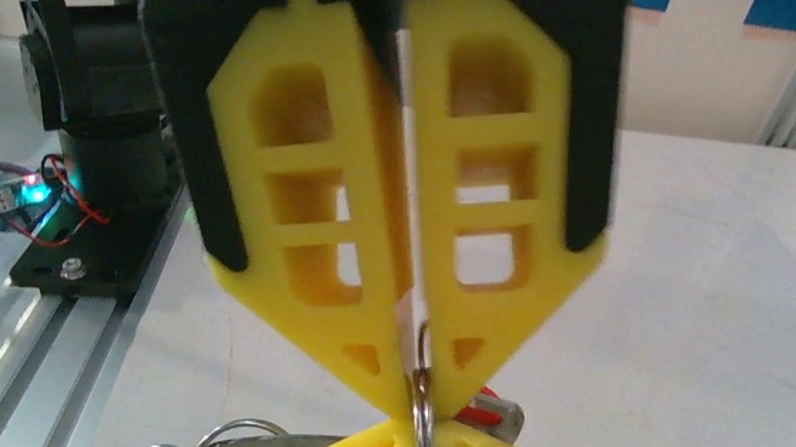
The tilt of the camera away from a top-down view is 57 degrees.
